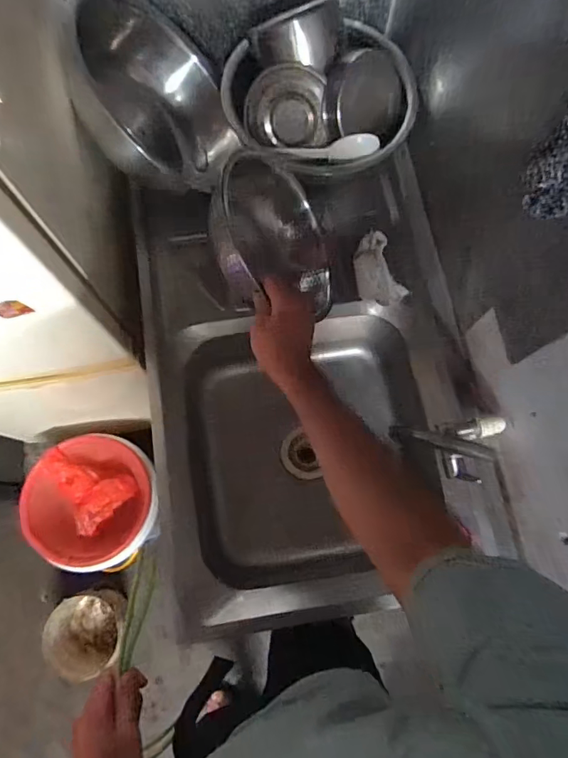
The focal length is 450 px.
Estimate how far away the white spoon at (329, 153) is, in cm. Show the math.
Opposite edges: (267, 152), (374, 134)
Actual size across the view ≈ 18.9 cm
Size in pixels = √((374 - 267)² + (152 - 134)²) = 109 px
Depth = focal length × actual size / size in pixels = 450 × 18.9 / 109 = 78.0 cm
